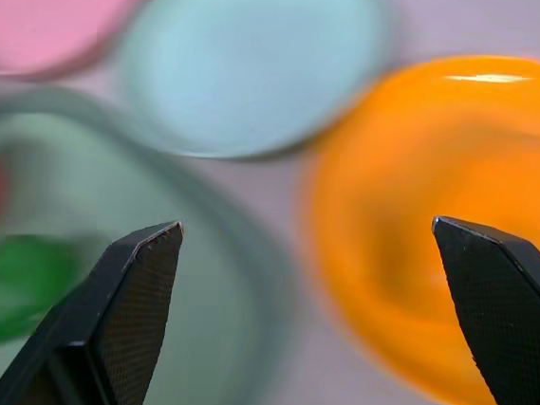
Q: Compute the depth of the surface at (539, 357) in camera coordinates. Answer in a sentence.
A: I'd estimate 2.5 inches.
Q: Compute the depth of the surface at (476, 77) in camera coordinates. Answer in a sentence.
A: I'd estimate 8.2 inches.
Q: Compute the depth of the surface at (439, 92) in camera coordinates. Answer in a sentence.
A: I'd estimate 8.3 inches.
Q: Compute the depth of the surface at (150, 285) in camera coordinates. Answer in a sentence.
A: I'd estimate 3.1 inches.
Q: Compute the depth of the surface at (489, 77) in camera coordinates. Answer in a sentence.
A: I'd estimate 8.1 inches.
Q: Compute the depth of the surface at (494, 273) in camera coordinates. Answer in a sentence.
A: I'd estimate 2.9 inches.
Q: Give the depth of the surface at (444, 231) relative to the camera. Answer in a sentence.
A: I'd estimate 3.8 inches.
